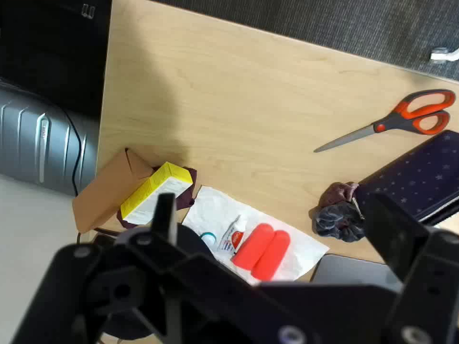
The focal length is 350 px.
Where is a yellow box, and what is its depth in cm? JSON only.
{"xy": [169, 179], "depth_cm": 56.4}
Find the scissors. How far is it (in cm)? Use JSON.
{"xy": [403, 120], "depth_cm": 54.0}
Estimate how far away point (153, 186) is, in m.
0.575
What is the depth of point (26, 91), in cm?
119.3
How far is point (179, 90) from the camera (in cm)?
55.4
